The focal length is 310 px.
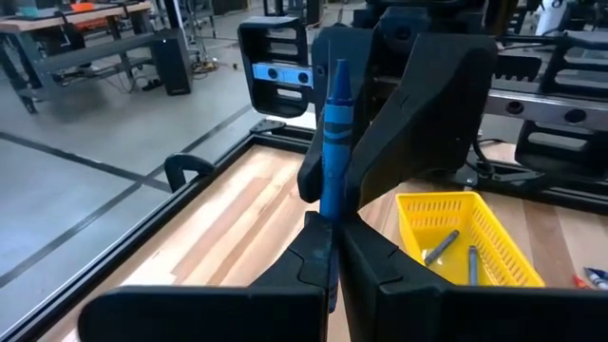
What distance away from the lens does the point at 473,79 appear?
115 mm

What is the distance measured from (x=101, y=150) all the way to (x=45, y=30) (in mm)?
1312

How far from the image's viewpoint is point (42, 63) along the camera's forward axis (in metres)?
2.729

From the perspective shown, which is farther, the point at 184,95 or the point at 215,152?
the point at 184,95

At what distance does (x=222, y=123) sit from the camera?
283.8 cm

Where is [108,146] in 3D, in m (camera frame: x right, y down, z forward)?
(-1.647, -0.224, 2.548)

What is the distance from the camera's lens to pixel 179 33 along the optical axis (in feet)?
10.865

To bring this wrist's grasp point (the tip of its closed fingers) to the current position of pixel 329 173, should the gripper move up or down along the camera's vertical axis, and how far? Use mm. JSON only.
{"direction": "up", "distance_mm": 19}

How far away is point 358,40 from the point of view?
0.130 meters

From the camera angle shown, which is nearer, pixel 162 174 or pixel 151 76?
pixel 162 174

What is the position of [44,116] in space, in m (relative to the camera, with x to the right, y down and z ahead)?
(-2.676, -0.586, 3.109)

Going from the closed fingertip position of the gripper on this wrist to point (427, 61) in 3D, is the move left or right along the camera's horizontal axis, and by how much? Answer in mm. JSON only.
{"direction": "right", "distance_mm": 36}

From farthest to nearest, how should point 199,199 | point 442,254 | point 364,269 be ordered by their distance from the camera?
point 199,199 > point 442,254 > point 364,269

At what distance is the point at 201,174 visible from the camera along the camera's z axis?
546 mm

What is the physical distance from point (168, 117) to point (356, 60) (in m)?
3.220

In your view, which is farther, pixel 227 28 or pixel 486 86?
pixel 227 28

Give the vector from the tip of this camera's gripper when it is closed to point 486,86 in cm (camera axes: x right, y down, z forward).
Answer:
(5.8, -5.2, 0.5)

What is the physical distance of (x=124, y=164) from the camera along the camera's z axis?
231.3 cm

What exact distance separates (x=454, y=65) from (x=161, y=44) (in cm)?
371.2

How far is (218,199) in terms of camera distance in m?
0.517

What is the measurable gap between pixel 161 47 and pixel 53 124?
129.1cm

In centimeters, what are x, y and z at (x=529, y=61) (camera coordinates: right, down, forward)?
(9.2, -4.6, 12.5)

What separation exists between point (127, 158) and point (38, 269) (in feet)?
3.464

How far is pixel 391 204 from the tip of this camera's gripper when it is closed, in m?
0.402

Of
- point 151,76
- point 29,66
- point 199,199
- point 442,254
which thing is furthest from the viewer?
point 151,76

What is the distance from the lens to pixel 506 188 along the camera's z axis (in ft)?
1.614

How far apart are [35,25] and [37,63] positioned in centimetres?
37.8
